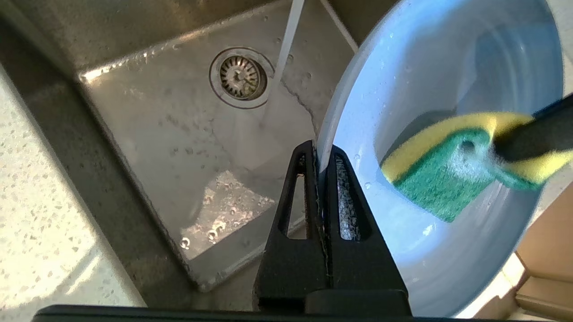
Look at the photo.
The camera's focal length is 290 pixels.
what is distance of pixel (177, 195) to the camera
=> roughly 44 cm
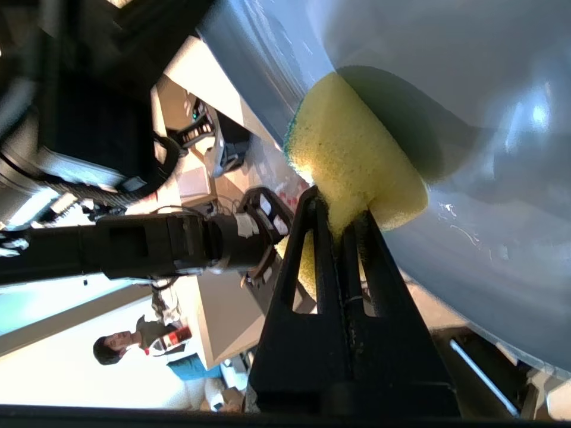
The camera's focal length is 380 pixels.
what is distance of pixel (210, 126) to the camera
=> roughly 263 cm
